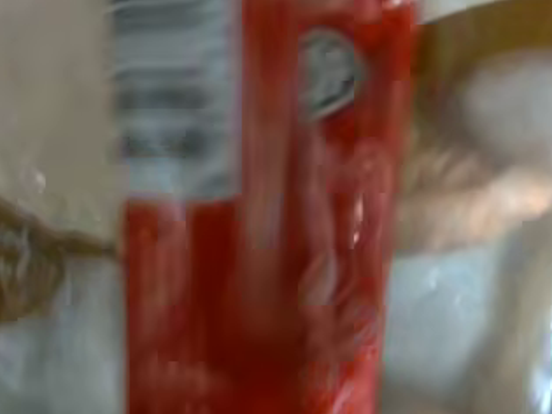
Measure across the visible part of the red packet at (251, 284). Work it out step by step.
True size ≈ 2.9 cm
Edges: (128, 284), (384, 284)
Size in pixels = 384 − 128 = 256 px
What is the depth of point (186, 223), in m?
0.062
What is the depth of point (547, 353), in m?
0.076
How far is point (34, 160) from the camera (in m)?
0.083
